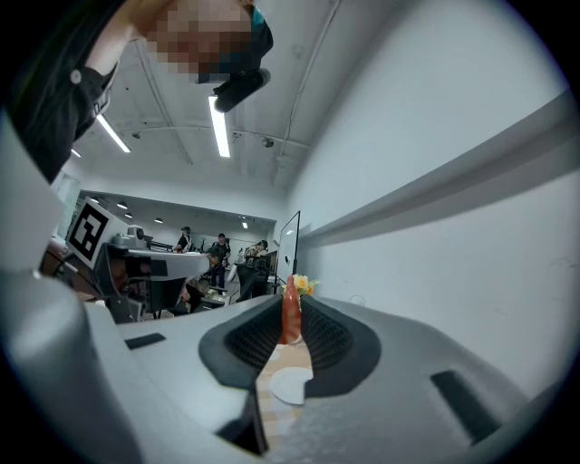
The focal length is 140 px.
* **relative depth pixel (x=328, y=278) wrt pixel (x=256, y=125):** -0.60 metres
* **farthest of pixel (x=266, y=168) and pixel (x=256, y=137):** Pixel (x=266, y=168)
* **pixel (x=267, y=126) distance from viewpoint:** 1.94 metres
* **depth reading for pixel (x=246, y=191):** 3.37 metres
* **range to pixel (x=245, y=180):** 3.41 metres
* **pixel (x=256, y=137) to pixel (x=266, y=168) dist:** 0.94 metres
